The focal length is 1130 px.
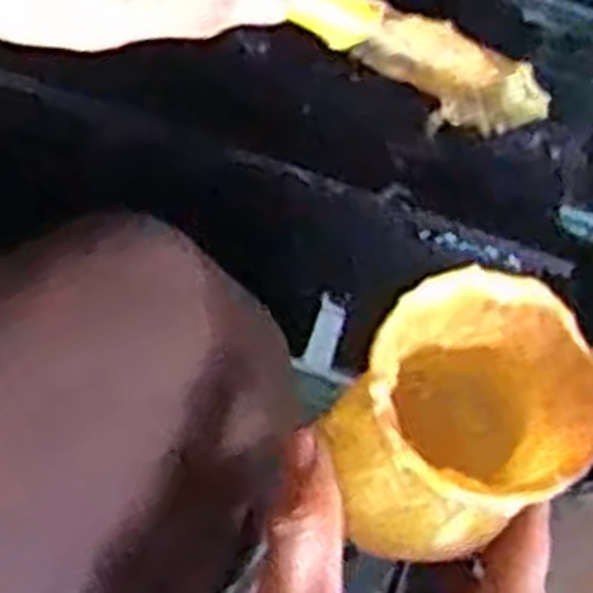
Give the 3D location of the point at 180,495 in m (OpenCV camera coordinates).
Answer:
(-0.037, 0.063, 0.354)

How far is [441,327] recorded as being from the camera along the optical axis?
294 millimetres

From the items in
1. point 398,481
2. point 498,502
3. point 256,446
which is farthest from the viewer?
point 256,446

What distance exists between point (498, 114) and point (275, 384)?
0.402 feet

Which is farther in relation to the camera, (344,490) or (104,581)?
(104,581)

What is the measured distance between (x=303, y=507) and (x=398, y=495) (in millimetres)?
27

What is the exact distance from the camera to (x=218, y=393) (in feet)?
1.193

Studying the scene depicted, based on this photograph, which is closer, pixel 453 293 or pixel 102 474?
pixel 453 293

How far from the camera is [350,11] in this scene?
35.5cm

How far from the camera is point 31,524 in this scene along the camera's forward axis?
32.6cm

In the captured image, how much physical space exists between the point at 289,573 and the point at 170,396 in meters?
0.075

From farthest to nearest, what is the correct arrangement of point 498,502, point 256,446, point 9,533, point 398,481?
point 256,446 → point 9,533 → point 398,481 → point 498,502

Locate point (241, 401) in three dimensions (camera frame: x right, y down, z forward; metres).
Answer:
(-0.018, 0.034, 0.368)

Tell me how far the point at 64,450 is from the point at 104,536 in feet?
0.094

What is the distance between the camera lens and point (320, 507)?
0.303m

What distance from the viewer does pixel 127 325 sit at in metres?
0.344

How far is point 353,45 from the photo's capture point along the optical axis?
1.205ft

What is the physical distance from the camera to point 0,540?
324 mm

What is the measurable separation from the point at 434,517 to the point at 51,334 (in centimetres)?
12.8

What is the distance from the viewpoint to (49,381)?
0.336 meters

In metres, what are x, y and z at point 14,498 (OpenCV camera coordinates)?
(-0.083, 0.059, 0.327)

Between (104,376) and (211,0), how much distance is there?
0.370ft

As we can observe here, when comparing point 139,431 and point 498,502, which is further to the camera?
point 139,431
